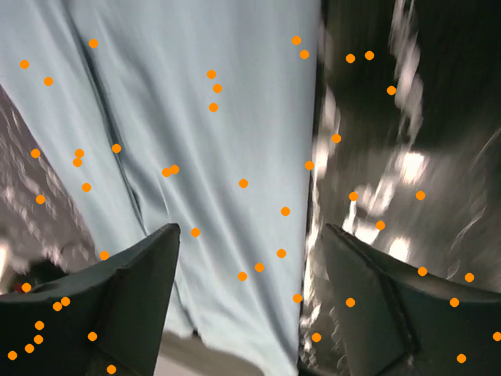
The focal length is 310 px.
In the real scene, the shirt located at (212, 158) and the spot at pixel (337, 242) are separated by 11 centimetres, point to point.
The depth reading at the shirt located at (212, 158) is 21 centimetres.
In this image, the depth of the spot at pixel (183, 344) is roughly 45 centimetres.
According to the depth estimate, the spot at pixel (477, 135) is 14 centimetres from the camera.
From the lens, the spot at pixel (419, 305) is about 6 centimetres away.
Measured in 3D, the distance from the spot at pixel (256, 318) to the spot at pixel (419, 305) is 27 centimetres.
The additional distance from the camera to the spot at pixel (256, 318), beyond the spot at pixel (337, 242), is 19 centimetres.
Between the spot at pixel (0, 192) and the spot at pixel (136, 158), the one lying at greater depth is the spot at pixel (0, 192).
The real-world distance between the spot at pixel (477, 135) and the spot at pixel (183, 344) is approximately 45 centimetres.
